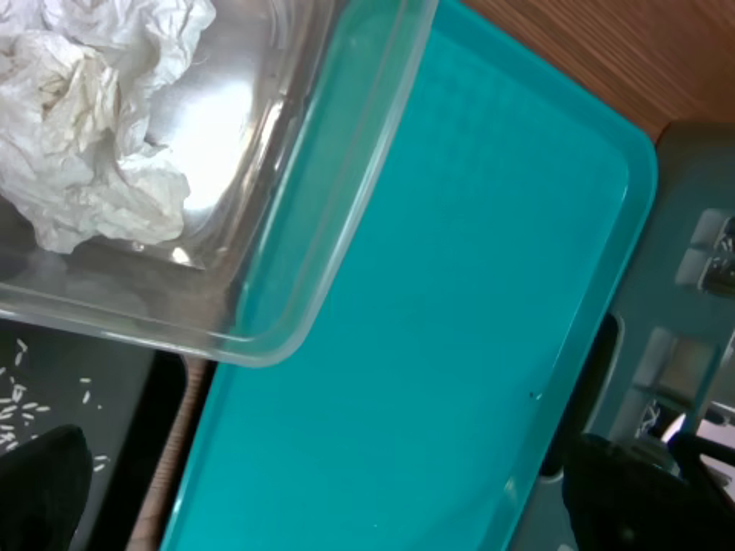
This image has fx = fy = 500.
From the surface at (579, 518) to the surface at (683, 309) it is 35.2 cm.
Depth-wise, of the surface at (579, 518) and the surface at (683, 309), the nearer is the surface at (579, 518).
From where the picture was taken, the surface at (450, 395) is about 38.4 cm away.
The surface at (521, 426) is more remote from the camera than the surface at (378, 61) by 23.9 cm.
